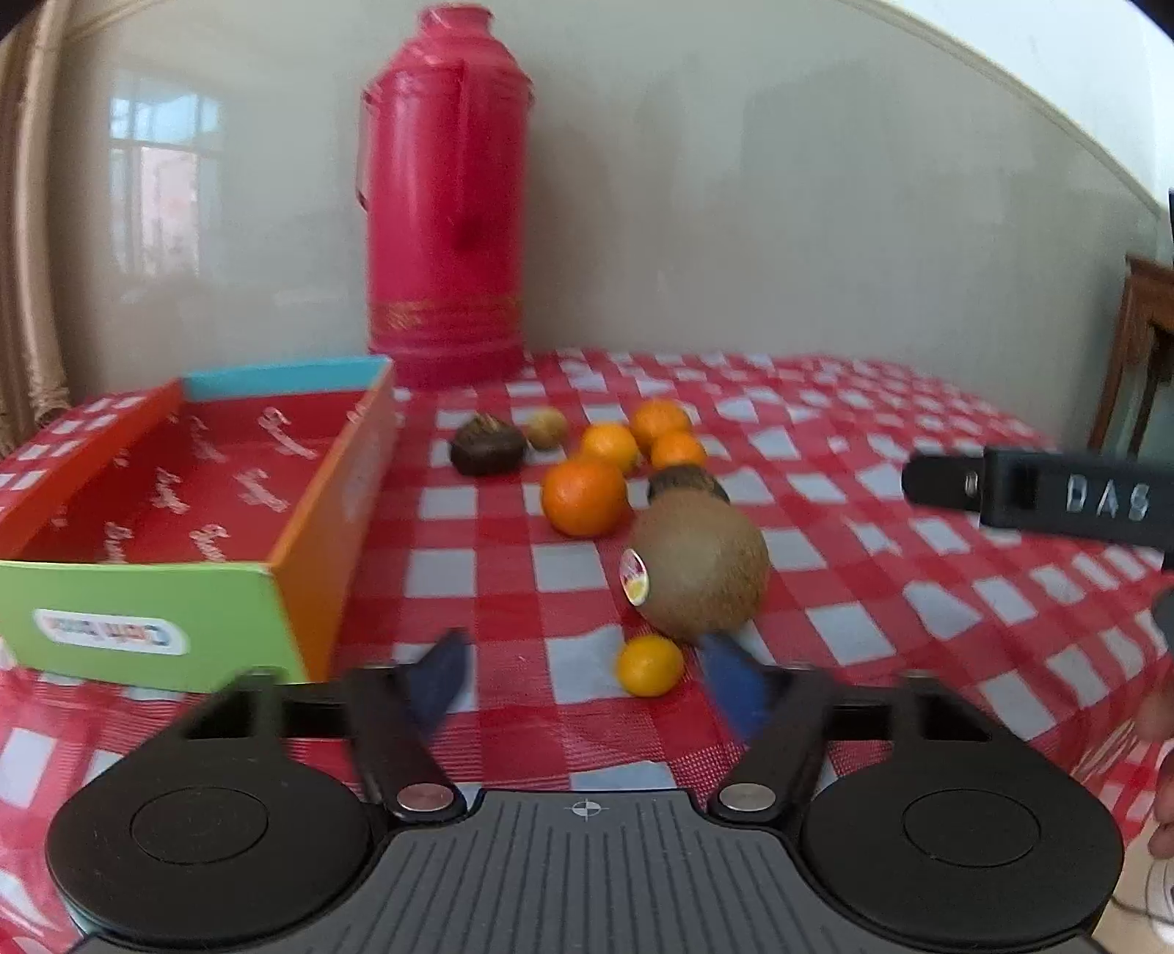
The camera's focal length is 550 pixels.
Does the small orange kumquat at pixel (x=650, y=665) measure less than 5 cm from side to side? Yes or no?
Yes.
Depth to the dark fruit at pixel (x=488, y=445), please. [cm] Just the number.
30.7
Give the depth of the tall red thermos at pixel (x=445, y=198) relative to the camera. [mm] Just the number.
369
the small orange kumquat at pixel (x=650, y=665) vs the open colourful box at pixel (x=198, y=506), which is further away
open colourful box
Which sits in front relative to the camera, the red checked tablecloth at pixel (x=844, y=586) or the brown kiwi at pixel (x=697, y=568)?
brown kiwi
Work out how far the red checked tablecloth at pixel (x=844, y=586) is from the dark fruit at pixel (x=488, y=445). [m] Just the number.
0.204
